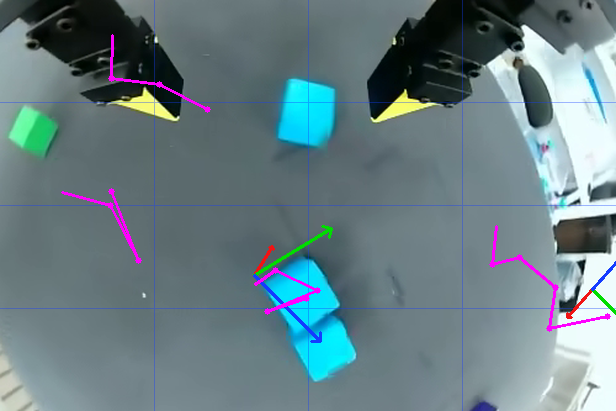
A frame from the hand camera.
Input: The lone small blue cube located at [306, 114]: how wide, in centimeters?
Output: 3.3 centimetres
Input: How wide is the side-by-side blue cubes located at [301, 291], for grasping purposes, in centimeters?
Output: 3.1 centimetres
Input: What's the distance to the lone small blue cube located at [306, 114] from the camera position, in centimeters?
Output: 14.9 centimetres
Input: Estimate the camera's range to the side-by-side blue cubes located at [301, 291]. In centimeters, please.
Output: 13.8 centimetres
